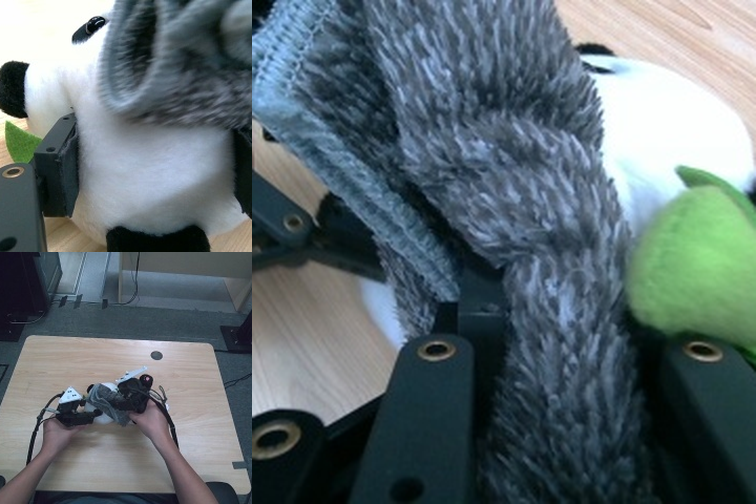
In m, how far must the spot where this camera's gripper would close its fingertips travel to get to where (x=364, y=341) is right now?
0.13

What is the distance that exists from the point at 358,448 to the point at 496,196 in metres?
0.05

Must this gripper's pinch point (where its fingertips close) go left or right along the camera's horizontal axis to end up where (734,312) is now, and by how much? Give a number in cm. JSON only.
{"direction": "right", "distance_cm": 3.1}

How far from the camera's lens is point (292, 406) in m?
0.21

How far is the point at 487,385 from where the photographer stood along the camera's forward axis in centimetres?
8.0

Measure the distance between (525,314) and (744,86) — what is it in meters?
0.21

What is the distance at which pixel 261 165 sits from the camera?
0.864 feet

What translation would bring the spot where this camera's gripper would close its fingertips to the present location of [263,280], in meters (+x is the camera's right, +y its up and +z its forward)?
(-0.133, -0.008, 0.123)

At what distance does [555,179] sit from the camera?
0.09 m

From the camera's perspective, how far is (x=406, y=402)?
2.39 inches

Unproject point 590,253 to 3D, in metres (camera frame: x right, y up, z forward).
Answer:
(0.016, 0.000, 0.083)

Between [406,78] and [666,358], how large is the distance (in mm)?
67

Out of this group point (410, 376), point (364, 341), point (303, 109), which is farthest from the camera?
point (364, 341)

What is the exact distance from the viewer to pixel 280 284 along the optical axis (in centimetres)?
23.3

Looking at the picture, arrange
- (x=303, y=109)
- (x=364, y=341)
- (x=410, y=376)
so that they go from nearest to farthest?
(x=410, y=376) < (x=303, y=109) < (x=364, y=341)

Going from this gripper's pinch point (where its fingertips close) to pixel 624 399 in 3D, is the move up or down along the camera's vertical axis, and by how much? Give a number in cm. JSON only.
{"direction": "down", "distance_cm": 1.8}

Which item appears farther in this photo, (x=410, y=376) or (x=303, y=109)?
(x=303, y=109)

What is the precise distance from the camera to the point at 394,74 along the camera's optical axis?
0.09m

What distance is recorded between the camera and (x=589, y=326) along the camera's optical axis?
77mm

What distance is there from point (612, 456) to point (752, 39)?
0.25 metres

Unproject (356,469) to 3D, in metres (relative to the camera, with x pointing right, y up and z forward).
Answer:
(-0.021, -0.031, 0.064)

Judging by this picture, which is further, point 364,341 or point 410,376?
point 364,341

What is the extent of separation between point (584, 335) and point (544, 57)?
0.05 m

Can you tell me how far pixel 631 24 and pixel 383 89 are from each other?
0.21 metres

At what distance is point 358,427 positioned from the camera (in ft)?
0.22

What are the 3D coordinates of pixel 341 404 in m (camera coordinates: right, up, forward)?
(-0.073, -0.068, 0.205)
